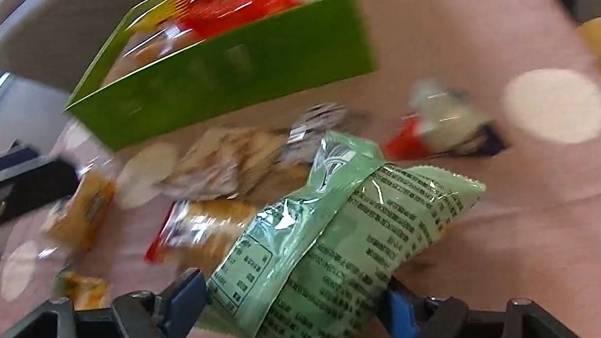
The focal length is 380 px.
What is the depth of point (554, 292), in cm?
13.1
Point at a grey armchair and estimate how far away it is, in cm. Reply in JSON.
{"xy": [54, 14], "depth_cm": 57.0}
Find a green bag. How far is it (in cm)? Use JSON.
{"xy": [307, 272], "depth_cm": 11.7}
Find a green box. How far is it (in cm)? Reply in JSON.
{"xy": [315, 44], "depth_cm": 24.2}
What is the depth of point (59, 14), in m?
0.574
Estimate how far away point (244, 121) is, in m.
0.283
